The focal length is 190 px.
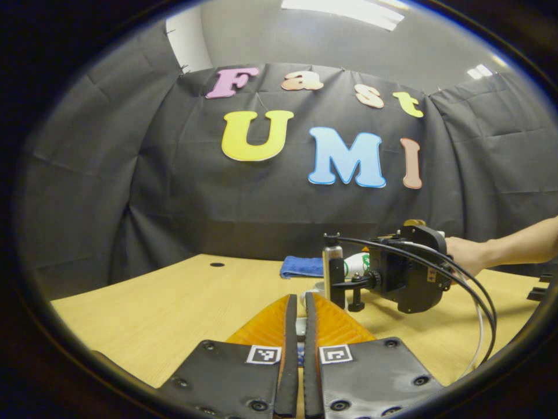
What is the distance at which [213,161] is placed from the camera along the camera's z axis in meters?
0.799

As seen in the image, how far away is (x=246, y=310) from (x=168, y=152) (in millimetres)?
869

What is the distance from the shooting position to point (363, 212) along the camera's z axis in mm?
785

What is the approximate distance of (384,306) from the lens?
32.2 cm

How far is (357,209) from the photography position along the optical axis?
786 millimetres

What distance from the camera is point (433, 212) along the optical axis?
2.541 feet

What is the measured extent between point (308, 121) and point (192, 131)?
0.598 m

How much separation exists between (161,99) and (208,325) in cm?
131.1

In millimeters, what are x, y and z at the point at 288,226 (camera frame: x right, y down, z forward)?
(41, 81, 793)

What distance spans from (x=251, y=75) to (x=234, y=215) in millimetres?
982

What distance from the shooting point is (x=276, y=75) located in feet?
2.875

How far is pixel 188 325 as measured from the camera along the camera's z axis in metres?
0.239

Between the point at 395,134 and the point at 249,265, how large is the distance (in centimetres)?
106.9

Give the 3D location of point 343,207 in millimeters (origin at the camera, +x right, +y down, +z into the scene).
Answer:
(284, -11, 787)

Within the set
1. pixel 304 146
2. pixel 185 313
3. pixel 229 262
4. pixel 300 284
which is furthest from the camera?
pixel 304 146

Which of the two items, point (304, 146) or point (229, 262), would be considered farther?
point (304, 146)

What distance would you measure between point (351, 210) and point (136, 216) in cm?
105.9

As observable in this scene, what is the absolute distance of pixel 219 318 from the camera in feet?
0.933

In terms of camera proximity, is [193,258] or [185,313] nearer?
[185,313]

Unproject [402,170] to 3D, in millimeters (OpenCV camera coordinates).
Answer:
(641, -240, 797)

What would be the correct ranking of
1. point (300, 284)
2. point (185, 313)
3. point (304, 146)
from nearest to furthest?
1. point (185, 313)
2. point (300, 284)
3. point (304, 146)

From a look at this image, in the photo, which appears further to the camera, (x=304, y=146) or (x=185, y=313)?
(x=304, y=146)

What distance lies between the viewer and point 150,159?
766 millimetres
